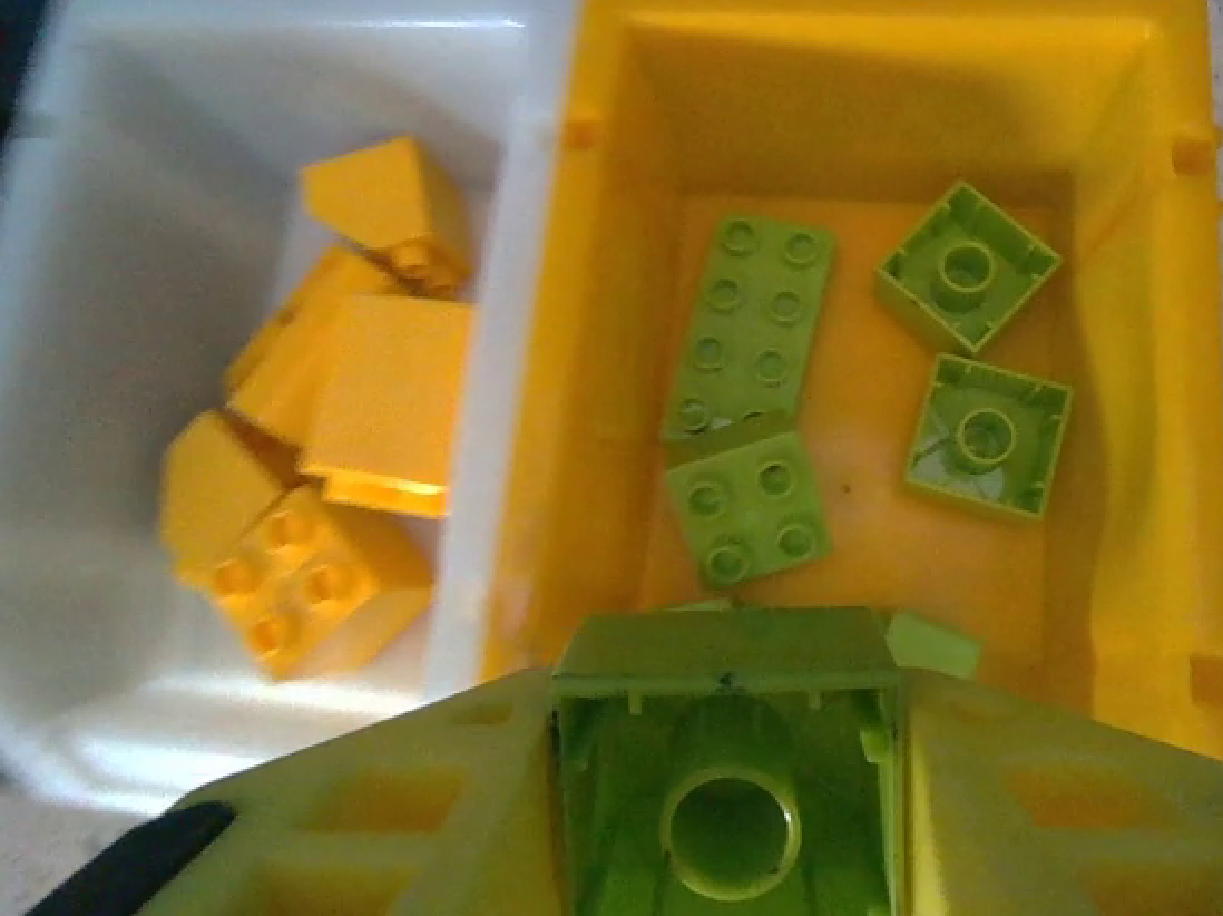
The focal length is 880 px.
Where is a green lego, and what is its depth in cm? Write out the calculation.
Pixel: (972, 264)
Opposite edges: (911, 331), (1011, 219)
Size in pixels = sqrt((1011 - 911)^2 + (331 - 219)^2) = 150 px
Real size: about 3.5 cm
Distance from the camera = focal length * real size / size in pixels = 880 * 3.5 / 150 = 20.5 cm
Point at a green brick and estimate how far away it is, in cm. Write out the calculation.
Pixel: (765, 275)
Opposite edges: (691, 321), (810, 351)
Size in pixels = sqrt((810 - 691)^2 + (351 - 321)^2) = 123 px
Real size: about 3.1 cm
Distance from the camera = focal length * real size / size in pixels = 880 * 3.1 / 123 = 22.2 cm
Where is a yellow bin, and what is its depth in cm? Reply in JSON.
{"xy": [818, 108], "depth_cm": 19.2}
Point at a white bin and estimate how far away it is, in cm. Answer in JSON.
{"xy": [157, 235], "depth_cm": 21.1}
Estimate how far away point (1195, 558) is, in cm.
13.8
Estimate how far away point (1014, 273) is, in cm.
21.1
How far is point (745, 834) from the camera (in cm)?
7.8
